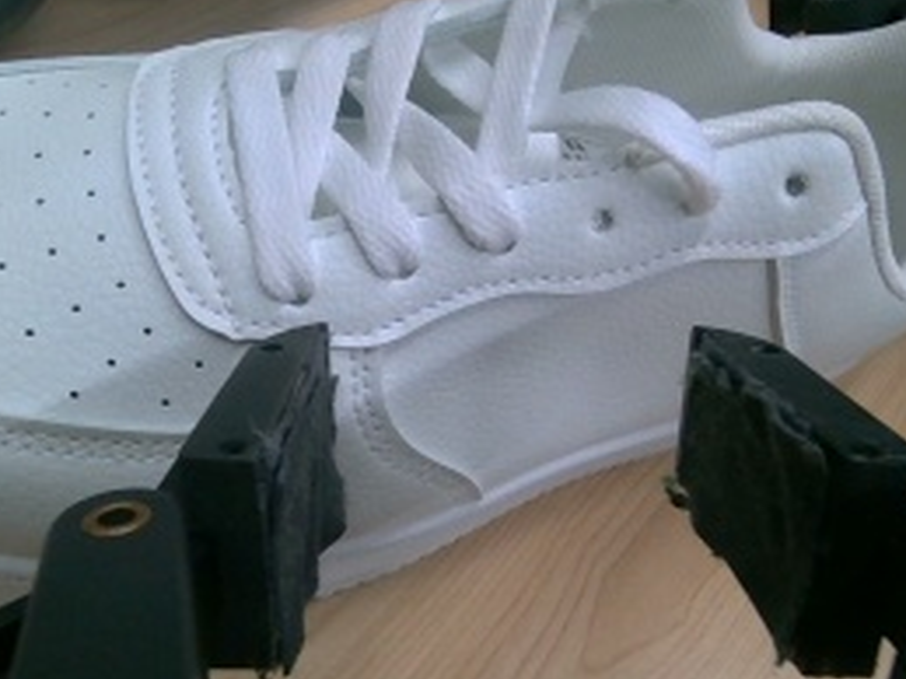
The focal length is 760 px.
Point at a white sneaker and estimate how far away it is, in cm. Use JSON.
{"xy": [8, 243], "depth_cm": 11.3}
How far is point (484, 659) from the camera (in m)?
0.168
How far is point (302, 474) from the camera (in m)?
0.087
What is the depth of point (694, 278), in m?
0.140
